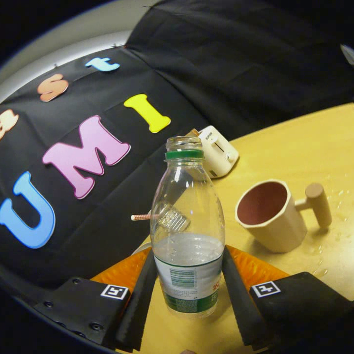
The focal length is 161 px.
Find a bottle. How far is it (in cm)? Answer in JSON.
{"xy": [187, 221], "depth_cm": 10.5}
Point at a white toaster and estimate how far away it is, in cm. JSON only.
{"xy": [217, 150], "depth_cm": 47.8}
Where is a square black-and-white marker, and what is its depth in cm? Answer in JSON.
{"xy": [113, 291], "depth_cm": 6.0}
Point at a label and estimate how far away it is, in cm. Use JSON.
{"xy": [189, 287], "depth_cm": 10.1}
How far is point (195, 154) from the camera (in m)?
0.11
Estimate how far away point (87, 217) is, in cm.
52.5
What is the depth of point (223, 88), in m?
0.80
